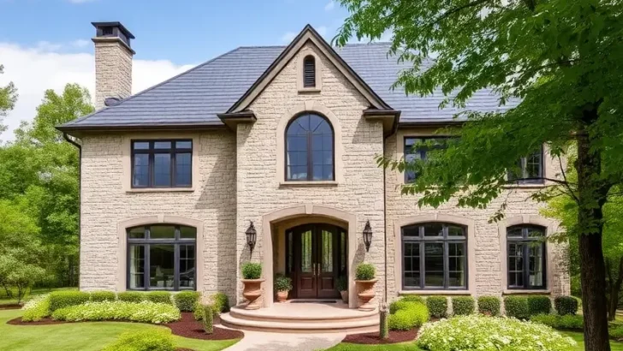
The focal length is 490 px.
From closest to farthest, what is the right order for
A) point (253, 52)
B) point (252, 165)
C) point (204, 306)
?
1. point (204, 306)
2. point (252, 165)
3. point (253, 52)

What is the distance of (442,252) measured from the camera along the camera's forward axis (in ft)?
49.2

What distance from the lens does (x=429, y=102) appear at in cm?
1582

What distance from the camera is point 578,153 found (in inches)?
271

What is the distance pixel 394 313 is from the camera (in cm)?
1285

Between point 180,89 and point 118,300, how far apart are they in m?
7.39

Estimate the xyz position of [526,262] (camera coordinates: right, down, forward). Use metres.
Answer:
(6.61, 2.67, 14.92)

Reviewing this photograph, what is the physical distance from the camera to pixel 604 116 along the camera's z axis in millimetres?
4164

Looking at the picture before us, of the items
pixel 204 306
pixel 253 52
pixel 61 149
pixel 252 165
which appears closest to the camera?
pixel 204 306

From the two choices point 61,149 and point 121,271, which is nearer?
point 121,271

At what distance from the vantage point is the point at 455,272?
591 inches

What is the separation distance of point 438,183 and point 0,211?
68.3ft

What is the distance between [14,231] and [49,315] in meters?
7.72

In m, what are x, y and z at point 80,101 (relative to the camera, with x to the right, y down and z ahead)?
(-15.99, -5.13, 33.66)

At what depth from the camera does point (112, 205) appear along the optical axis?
51.1 ft

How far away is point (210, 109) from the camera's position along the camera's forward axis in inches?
635

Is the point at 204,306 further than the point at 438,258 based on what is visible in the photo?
No

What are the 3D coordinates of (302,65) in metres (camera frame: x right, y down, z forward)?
(-0.26, -3.24, 14.30)

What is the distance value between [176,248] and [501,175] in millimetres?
11619

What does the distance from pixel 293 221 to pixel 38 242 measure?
12.4m

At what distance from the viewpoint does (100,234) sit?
15516 millimetres

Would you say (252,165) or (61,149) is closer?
(252,165)

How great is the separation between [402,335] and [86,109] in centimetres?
2936
